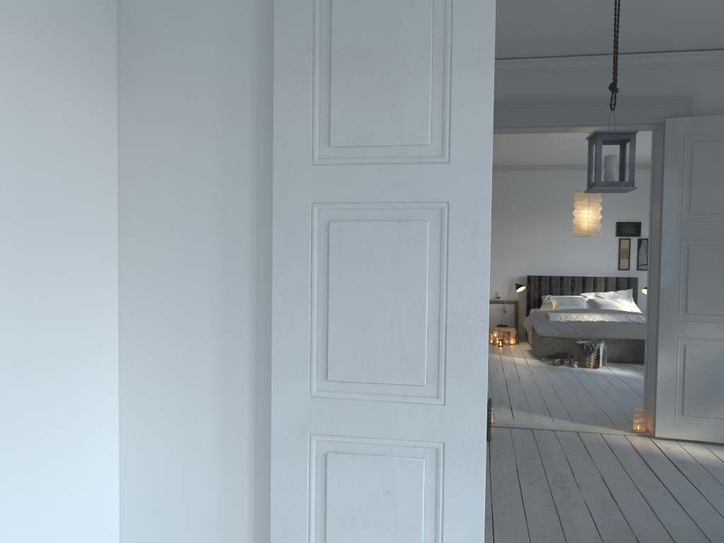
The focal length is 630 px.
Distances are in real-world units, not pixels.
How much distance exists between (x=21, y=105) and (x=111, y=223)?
19.9 inches

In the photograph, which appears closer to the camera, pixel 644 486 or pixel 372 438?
pixel 372 438

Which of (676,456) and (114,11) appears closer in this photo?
(114,11)

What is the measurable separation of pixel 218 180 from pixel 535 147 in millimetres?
7148

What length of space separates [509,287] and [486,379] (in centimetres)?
871

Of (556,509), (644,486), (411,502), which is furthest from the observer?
(644,486)

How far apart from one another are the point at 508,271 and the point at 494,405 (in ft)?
16.3

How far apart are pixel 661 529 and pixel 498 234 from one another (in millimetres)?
7534

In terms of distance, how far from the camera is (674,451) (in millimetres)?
4346

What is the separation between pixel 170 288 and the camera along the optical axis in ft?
6.89

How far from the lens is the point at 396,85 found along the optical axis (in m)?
1.86

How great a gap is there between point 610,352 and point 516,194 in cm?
331

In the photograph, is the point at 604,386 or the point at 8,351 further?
the point at 604,386

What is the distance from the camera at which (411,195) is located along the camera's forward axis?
1.87m

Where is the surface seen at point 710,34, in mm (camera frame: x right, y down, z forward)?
(2292, -1637, 4126)

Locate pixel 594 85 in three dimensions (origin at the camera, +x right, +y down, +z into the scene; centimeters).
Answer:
(174, -147, 467)

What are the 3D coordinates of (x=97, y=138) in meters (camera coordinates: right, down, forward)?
(-0.84, -0.46, 2.00)

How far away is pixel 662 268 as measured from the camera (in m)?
4.57

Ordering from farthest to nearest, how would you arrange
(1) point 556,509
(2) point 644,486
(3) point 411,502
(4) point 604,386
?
(4) point 604,386 → (2) point 644,486 → (1) point 556,509 → (3) point 411,502

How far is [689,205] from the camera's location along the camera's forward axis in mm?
4501

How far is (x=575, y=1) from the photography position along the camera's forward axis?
3.63 metres

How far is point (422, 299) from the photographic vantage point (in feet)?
6.14

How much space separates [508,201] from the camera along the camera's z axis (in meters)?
10.2
